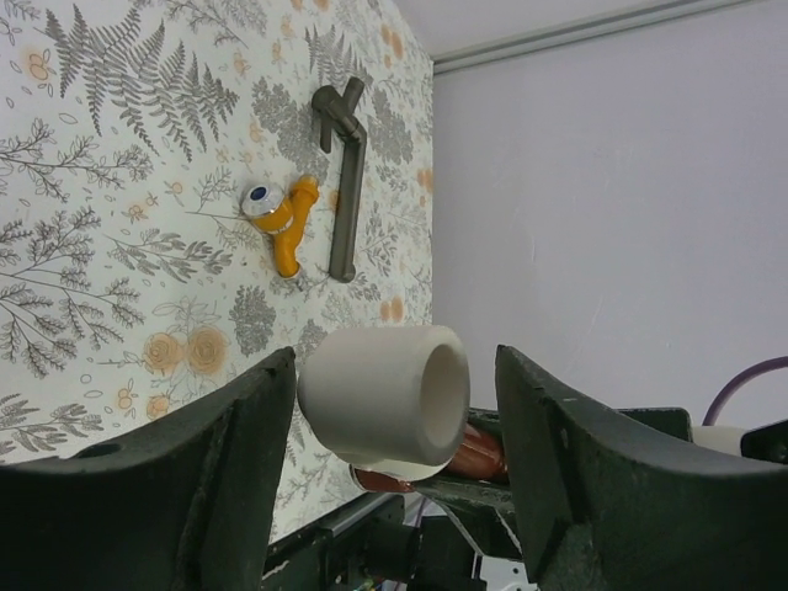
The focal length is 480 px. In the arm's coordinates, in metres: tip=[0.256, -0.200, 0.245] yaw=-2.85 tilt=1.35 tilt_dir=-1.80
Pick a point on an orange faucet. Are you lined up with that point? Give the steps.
Orange faucet: at (280, 216)
Going straight down, the gripper lands: left of the image
Offset right in the image ≈ 0.188 m
Offset up in the image ≈ 0.127 m
Image right, in the arm's axes = (cos(yaw), sin(yaw)) = (cos(-2.85), sin(-2.85)) = (-0.958, -0.287)
Image up, in the arm's axes = (-sin(yaw), cos(yaw)) = (0.287, -0.958)
Move = offset right * image right + offset up * image up = 0.188 * (-0.958, -0.287) + 0.127 * (0.287, -0.958) = (-0.144, -0.176) m
Target = tip + move = (0.256, -0.200) + (-0.144, -0.176) = (0.112, -0.376) m
Length of the move = sqrt((-0.144)^2 + (-0.176)^2) = 0.227 m
Lined up (within 0.02 m)? 0.227 >= 0.02, so no
